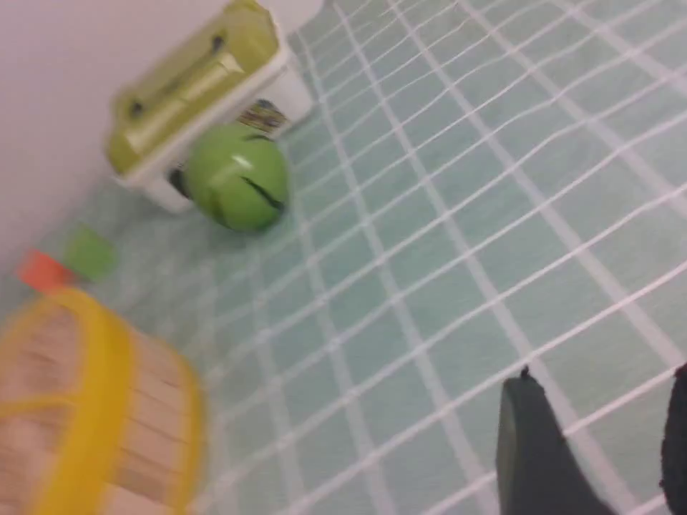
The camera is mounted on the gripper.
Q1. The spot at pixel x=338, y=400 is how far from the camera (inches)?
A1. around 13.2 inches

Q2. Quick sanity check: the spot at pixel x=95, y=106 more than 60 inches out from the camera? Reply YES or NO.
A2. NO

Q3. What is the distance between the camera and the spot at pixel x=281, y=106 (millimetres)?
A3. around 523 millimetres

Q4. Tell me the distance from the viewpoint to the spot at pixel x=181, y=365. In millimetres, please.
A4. around 421 millimetres

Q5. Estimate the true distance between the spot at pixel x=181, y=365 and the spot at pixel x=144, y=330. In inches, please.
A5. around 4.1 inches

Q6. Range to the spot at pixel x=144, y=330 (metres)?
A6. around 0.511 metres

